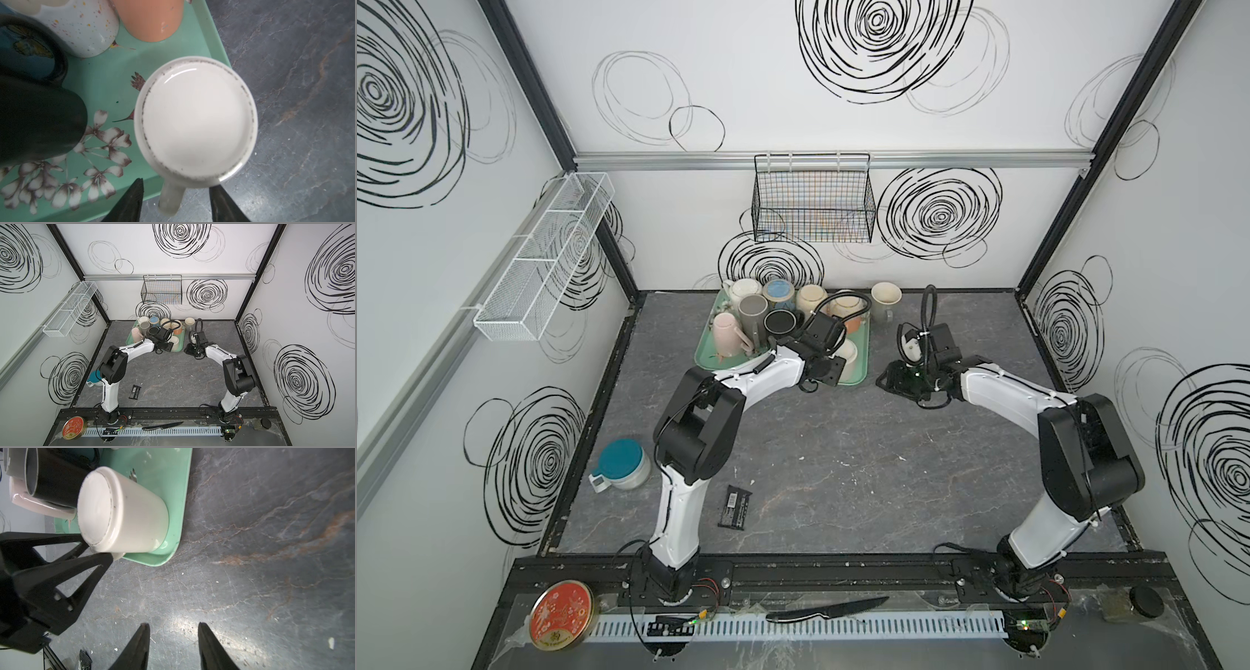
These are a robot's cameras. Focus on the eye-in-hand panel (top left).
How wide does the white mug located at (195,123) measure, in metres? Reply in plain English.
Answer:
The white mug located at (195,123) is approximately 0.074 m in width.
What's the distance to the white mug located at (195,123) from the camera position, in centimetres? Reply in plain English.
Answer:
From where the picture was taken, the white mug located at (195,123) is about 7.9 cm away.
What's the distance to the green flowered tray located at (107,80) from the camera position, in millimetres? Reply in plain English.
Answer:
The z-distance from the camera to the green flowered tray located at (107,80) is 166 mm.
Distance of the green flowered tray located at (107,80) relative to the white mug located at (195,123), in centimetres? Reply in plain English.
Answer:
The vector from the white mug located at (195,123) to the green flowered tray located at (107,80) has a length of 14.3 cm.
